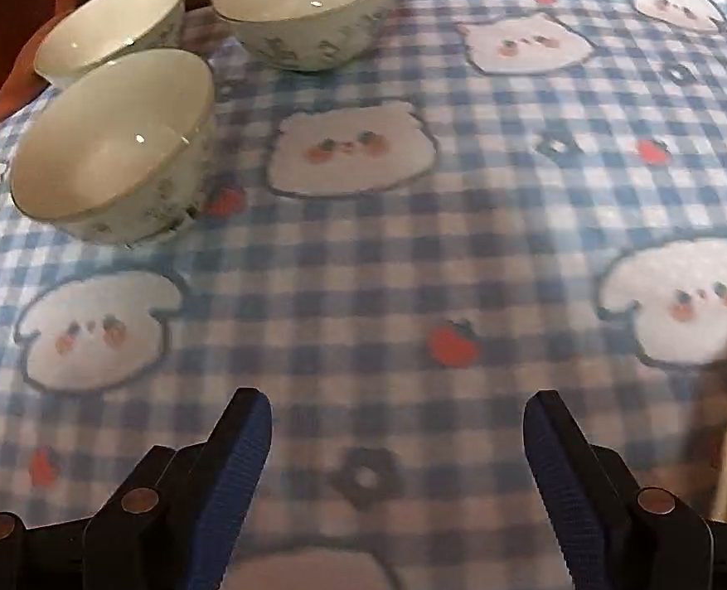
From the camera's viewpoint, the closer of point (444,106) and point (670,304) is point (670,304).
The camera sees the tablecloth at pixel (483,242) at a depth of 0.251 m.
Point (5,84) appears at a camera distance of 0.365 m.
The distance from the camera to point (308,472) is 0.207 m.
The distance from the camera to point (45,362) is 0.248 m.
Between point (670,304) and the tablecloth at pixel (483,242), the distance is 0.102 m.
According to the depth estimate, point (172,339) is 0.245 m from the camera.
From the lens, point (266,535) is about 0.196 m away.
